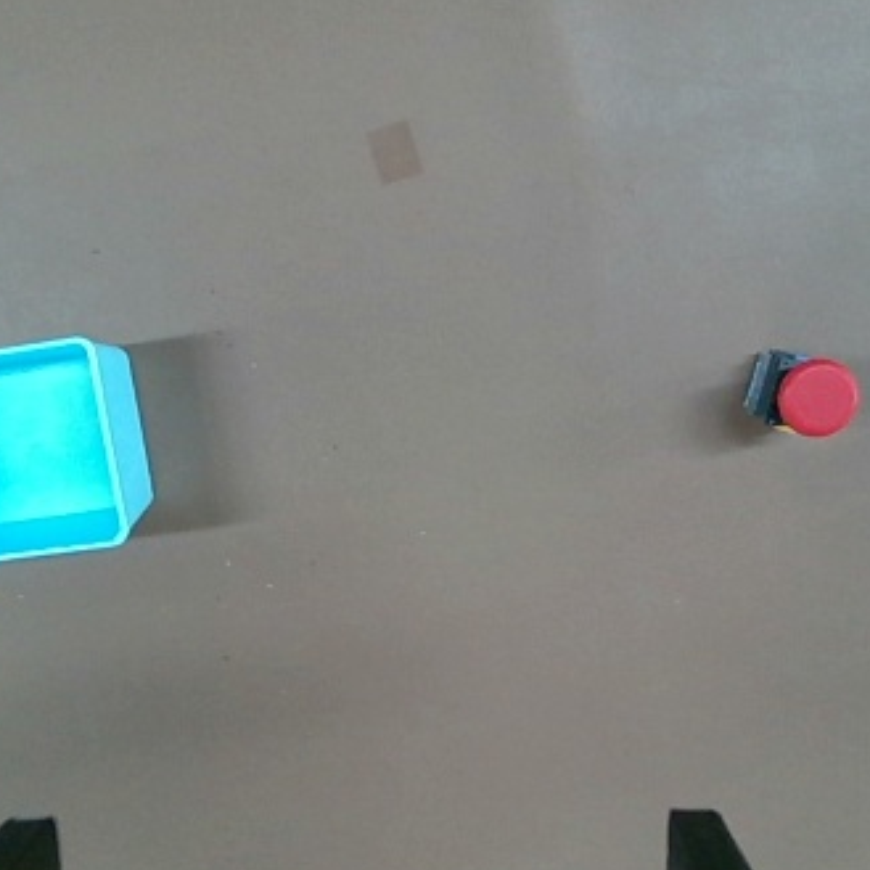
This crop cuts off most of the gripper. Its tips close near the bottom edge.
### Identify whether the end effector should move up or down in the wrist image to point at the red button.
up

### In which direction and by how much should the end effector translate sideways to align with the red button? Give it in centimetres. No need to be exact. Just the number. Count left as positive.
-20

### Along the approach direction, how far must the gripper still advance to reach the red button? Give it in centimetres. No need to be exact. Just the number.
34

